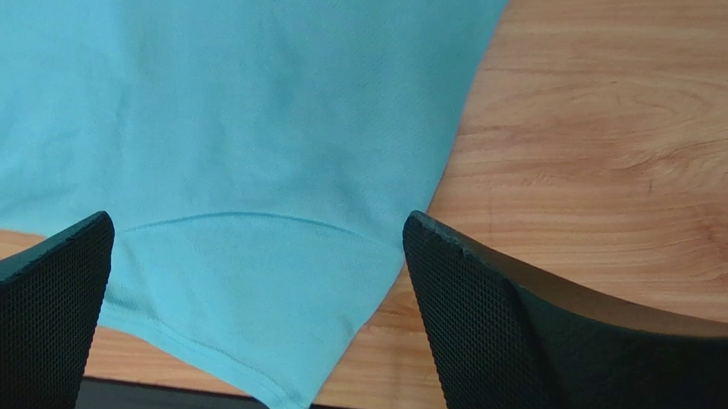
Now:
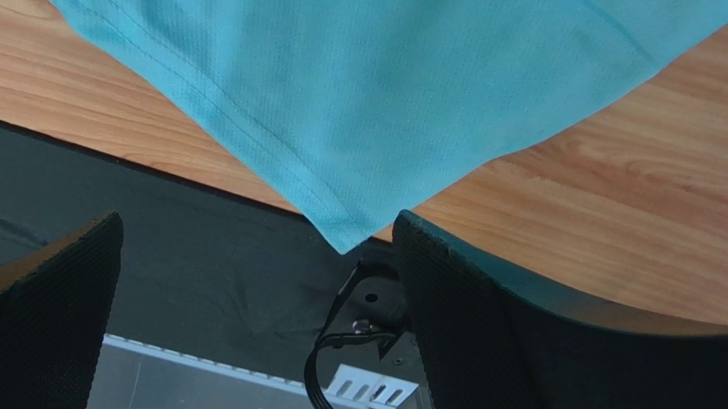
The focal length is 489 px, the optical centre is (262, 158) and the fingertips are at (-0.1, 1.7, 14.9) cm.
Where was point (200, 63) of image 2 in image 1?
[149, 314]
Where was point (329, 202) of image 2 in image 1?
[269, 385]
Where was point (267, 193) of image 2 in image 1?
[227, 387]
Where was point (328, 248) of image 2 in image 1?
out of view
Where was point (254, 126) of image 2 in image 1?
[195, 344]
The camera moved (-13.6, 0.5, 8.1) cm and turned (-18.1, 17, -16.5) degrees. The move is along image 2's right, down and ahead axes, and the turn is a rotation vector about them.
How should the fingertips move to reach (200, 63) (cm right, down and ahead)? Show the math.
In image 1: (149, 314)
Lens distortion: small
Without the rotation = (149, 314) rotated by (18.1, -17, 16.5) degrees = (-34, 101)
Disparity in x = -34 - 200 = -234 px
Pixels from centre = -34 - 262 = -296 px
Depth = (focal length × move right - pixels from centre × move ahead) / disparity = (489 × (-13.6) - (-296) × 8.1) / (-234) = (-6650.4 - (-2397.6)) / (-234) = -4252.8 / (-234) = 18.2 cm
Right of the camera = (x - centre x) × depth / focal length = (200 - 262) × 18.2 / 489 = -2.3 cm
Down from the camera = (y - centre y) × depth / focal length = (63 - 158) × 18.2 / 489 = -3.5 cm
Offset = (right, down, depth) - fingertips = (-2.3, -3.5, 18.2) - (-0.1, 1.7, 14.9) = (-2.2, -5.2, 3.3) cm
Would the fingertips close on that exact spot? no
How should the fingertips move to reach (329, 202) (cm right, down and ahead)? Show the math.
In image 1: (269, 385)
Lens distortion: small
Without the rotation = (269, 385) rotated by (18.1, -17, 16.5) degrees = (85, 197)
Disparity in x = 85 - 329 = -244 px
Pixels from centre = 85 - 262 = -177 px
Depth = (focal length × move right - pixels from centre × move ahead) / disparity = (489 × (-13.6) - (-177) × 8.1) / (-244) = (-6650.4 - (-1433.7)) / (-244) = -5216.7 / (-244) = 21.4 cm
Right of the camera = (x - centre x) × depth / focal length = (329 - 262) × 21.4 / 489 = 2.9 cm
Down from the camera = (y - centre y) × depth / focal length = (202 - 158) × 21.4 / 489 = 1.9 cm
Offset = (right, down, depth) - fingertips = (2.9, 1.9, 21.4) - (-0.1, 1.7, 14.9) = (3.0, 0.2, 6.5) cm
Would the fingertips close on that exact spot? no
